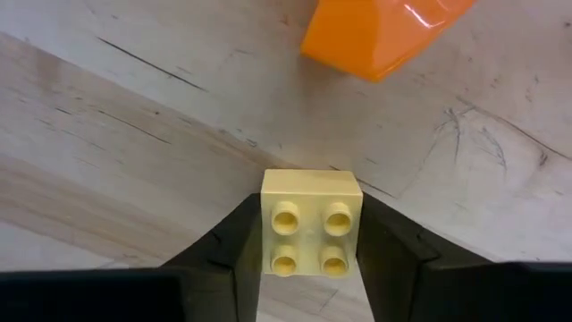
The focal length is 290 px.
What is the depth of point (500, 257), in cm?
11.8
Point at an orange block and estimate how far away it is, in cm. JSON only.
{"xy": [384, 32], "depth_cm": 6.3}
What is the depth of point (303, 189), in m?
0.093
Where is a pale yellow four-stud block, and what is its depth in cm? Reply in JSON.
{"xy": [311, 234], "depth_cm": 9.5}
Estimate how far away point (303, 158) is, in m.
0.106
